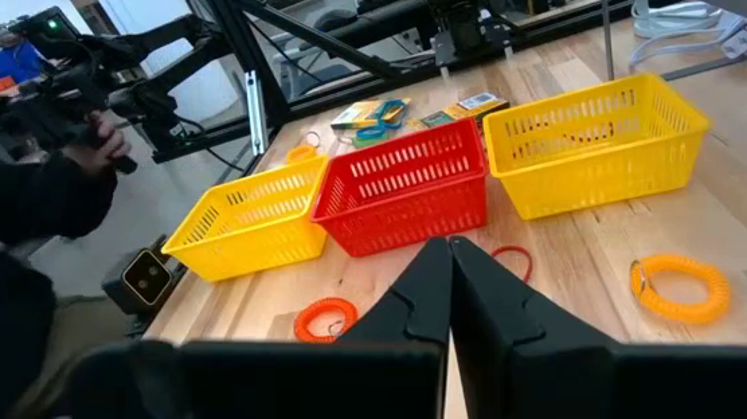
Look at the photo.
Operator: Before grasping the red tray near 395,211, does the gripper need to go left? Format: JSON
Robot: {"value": true}
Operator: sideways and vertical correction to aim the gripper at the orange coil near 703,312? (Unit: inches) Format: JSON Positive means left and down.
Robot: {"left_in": -6.0, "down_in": 3.8}
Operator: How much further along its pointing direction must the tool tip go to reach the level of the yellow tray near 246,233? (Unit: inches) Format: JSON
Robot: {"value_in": 9.7}
